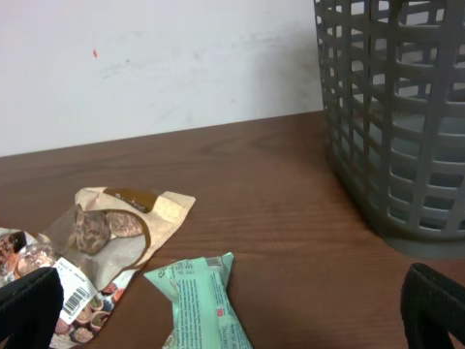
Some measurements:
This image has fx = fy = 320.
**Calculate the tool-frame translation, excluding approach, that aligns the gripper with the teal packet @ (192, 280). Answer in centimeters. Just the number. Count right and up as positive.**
-1.4, -11.4

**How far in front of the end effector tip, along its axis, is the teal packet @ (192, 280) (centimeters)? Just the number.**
11.7

